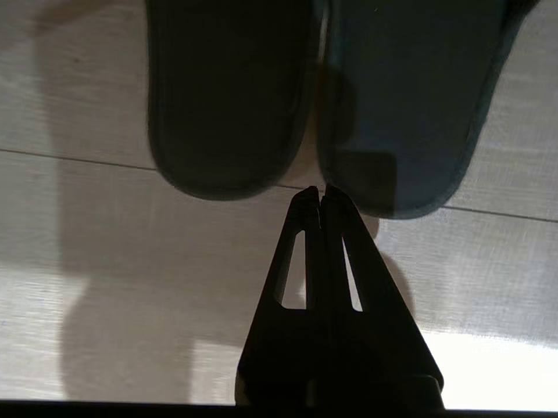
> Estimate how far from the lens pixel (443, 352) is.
It's about 22.3 cm away.
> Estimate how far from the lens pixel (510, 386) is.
It's about 22.4 cm away.
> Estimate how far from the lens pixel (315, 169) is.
It's about 20.5 cm away.
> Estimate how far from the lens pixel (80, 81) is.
It's about 20.7 cm away.
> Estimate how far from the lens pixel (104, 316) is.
It's about 23.9 cm away.
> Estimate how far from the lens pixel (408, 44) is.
It's about 18.1 cm away.
